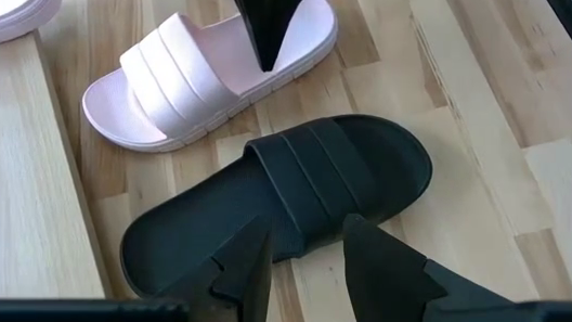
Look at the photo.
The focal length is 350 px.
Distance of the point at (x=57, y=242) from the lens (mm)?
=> I'd say 267 millimetres.
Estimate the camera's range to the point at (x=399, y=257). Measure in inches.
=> Estimated at 3.0 inches.
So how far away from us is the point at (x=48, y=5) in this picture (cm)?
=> Depth: 34.5 centimetres.
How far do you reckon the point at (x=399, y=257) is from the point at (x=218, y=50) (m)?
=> ~0.313 metres
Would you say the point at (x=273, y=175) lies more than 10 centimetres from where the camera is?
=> Yes.
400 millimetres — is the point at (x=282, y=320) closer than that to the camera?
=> Yes.
